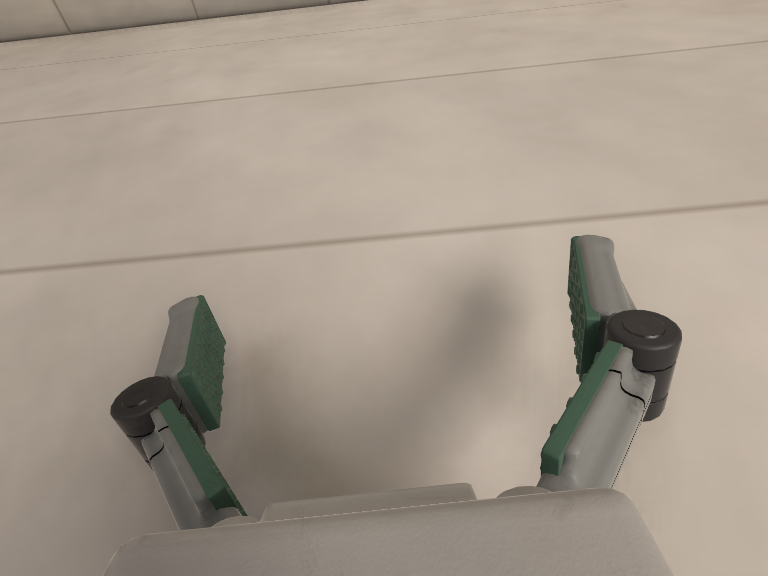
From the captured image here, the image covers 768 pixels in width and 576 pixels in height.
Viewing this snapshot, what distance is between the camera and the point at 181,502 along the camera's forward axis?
88 millimetres

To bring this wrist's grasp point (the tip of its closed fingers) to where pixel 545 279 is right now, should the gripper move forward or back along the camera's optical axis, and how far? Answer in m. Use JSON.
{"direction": "forward", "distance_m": 0.046}

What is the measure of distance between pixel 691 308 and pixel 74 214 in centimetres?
39.2

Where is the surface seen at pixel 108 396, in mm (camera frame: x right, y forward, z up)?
(-120, 176, -47)

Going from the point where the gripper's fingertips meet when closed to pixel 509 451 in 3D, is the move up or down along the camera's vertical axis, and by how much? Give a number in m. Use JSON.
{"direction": "down", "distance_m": 0.056}

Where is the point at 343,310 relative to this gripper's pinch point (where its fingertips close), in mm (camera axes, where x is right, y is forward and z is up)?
(-21, 43, -9)

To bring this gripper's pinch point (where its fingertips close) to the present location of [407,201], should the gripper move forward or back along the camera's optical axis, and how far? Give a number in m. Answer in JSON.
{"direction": "forward", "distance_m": 0.113}

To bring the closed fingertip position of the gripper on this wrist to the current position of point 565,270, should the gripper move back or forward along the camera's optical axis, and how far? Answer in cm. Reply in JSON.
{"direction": "forward", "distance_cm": 5.0}

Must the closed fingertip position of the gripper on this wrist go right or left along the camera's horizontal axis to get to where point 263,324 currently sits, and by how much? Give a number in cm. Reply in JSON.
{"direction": "left", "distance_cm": 6.0}

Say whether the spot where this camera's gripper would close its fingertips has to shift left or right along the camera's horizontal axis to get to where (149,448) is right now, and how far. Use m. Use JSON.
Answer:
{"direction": "left", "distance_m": 0.060}

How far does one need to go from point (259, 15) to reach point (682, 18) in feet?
2.596

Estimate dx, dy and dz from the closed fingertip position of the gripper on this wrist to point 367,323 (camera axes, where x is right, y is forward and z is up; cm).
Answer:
(-0.8, 3.6, -1.5)

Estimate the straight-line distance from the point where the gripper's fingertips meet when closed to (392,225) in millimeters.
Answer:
102

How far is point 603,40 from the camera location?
0.505m

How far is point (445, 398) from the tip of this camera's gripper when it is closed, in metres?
0.048

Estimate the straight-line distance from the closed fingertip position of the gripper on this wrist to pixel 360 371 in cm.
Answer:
3.9

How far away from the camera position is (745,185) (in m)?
0.249

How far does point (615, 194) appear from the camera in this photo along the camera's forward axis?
255mm

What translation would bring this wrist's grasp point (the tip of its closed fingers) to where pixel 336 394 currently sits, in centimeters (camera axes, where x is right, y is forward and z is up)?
(-2.0, 0.8, -4.2)

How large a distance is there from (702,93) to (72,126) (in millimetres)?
634
